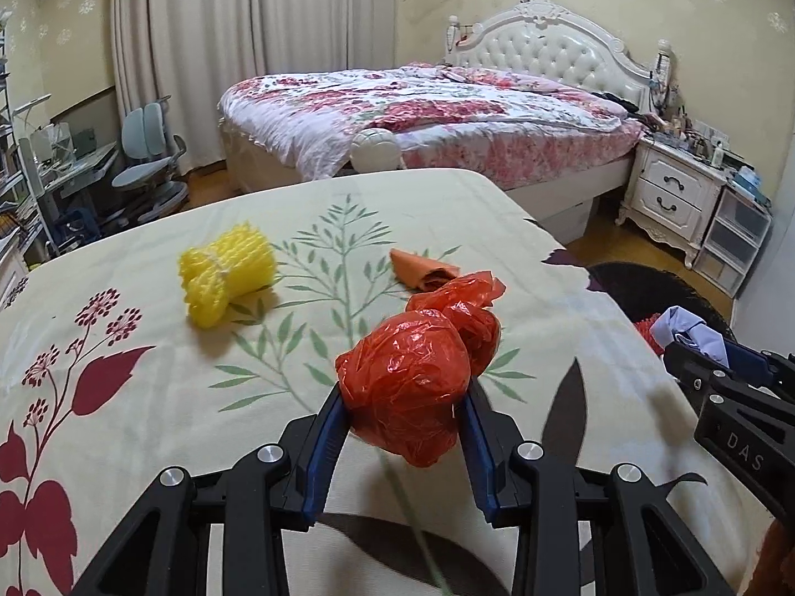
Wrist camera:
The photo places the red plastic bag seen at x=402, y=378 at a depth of 94 mm.
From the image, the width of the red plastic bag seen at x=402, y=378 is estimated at 38 mm.
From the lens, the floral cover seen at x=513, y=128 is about 809 mm away.
